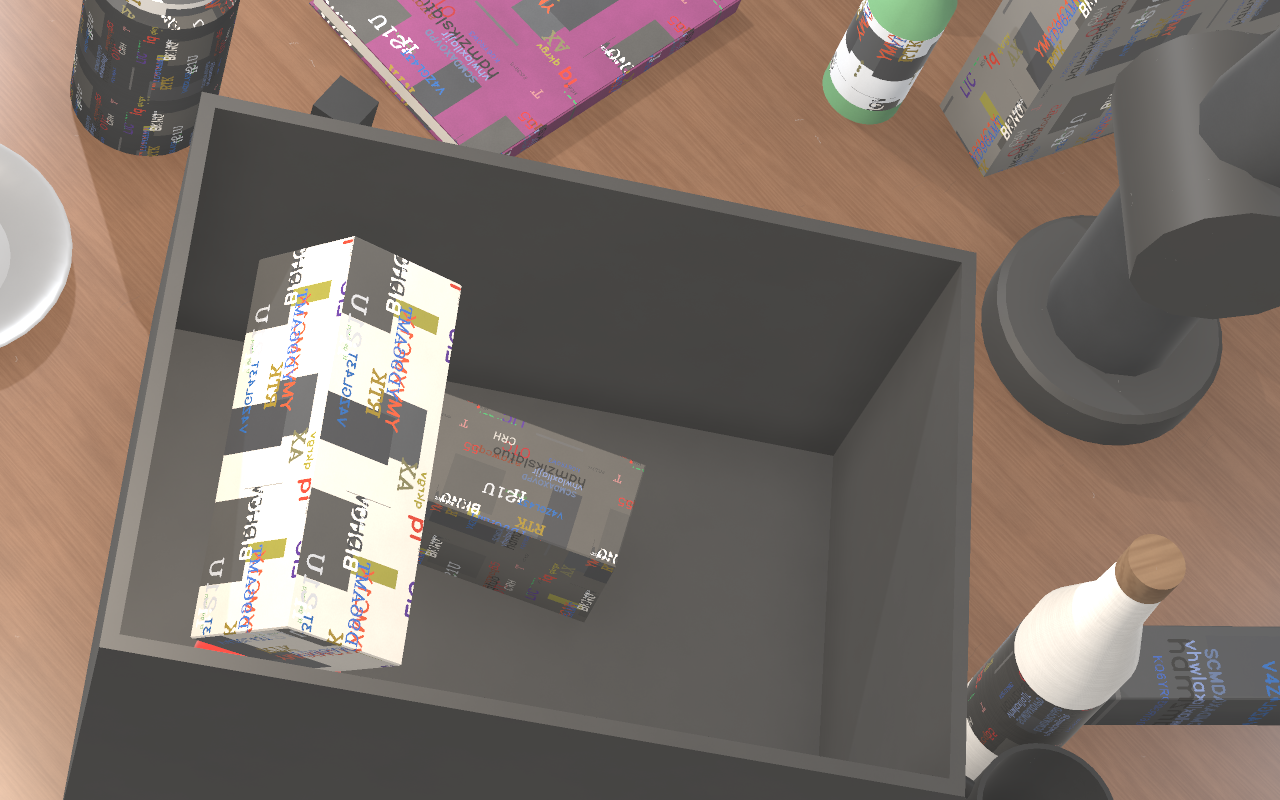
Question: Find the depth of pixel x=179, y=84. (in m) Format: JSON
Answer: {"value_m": 1.61}

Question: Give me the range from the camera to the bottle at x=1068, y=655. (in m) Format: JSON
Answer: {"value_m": 1.49}

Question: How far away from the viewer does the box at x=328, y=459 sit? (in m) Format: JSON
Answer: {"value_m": 1.39}

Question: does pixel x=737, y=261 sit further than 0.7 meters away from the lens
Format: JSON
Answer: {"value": true}

